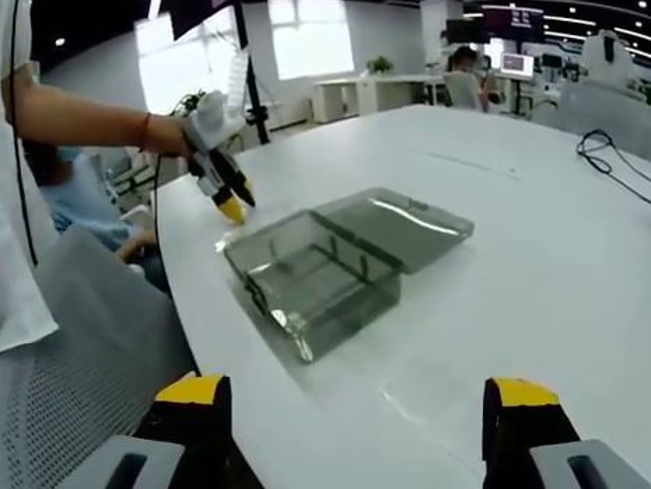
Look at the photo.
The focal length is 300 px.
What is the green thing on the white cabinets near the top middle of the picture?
It is a leafy plant.
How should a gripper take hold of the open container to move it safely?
Grip one of its side walls gently and keep it level, since its thin lid is open and could swing.
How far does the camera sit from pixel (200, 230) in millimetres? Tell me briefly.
Looks like 478 mm.
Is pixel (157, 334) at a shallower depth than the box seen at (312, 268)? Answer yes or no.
yes
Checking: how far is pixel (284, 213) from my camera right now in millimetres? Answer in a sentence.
I'd estimate 471 mm.
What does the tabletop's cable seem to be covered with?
It seems to be covered in black plastic or rubber.
